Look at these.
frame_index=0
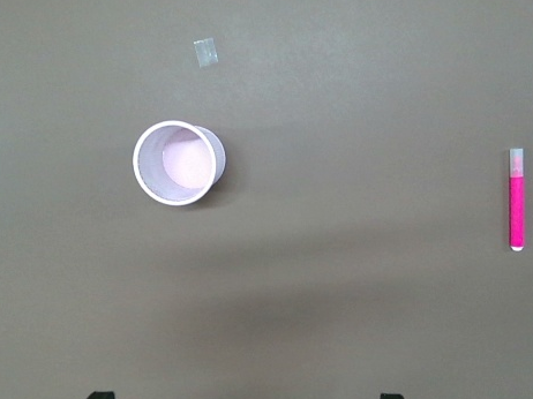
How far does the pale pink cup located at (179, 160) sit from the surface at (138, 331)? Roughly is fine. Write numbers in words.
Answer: Two hundred forty-seven millimetres.
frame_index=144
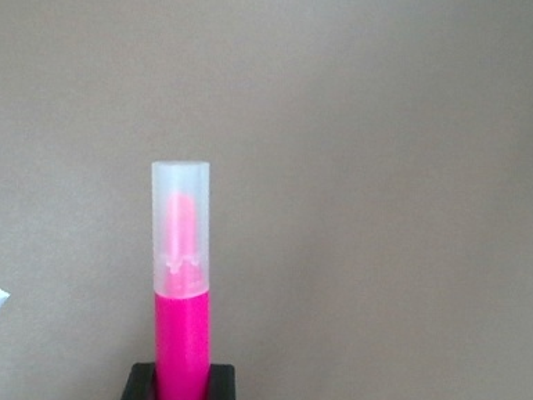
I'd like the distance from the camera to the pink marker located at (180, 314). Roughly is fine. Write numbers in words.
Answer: One hundred thirty-eight millimetres.
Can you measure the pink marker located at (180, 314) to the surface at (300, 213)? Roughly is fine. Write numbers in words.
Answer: Two hundred thirteen millimetres.
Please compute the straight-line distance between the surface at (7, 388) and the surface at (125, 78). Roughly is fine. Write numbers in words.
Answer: One hundred ninety millimetres.
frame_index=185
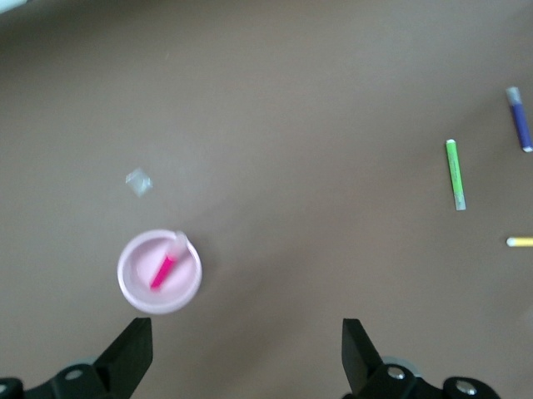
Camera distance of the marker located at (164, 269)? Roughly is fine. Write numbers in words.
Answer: Four hundred fifteen millimetres.
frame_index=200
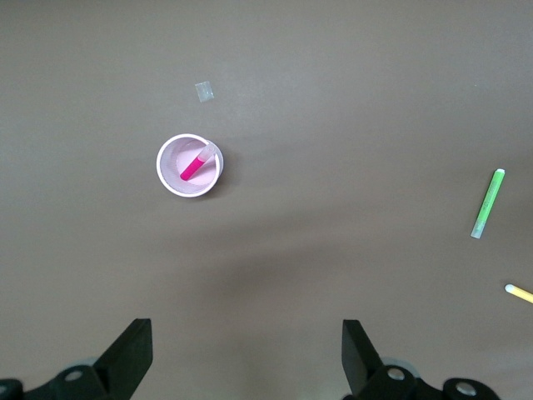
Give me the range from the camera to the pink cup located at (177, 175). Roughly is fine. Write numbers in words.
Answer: Five hundred forty-four millimetres.
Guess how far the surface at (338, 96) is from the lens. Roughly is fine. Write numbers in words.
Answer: Five hundred forty-eight millimetres.
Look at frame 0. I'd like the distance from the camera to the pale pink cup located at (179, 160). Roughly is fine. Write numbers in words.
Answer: Five hundred seventy-five millimetres.
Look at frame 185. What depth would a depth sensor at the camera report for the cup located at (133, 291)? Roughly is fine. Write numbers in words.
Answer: Three hundred eighty-six millimetres.
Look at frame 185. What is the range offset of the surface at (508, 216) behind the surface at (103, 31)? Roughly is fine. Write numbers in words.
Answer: One hundred sixty millimetres.
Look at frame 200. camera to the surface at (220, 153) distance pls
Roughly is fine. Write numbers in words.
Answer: Five hundred twenty-five millimetres.
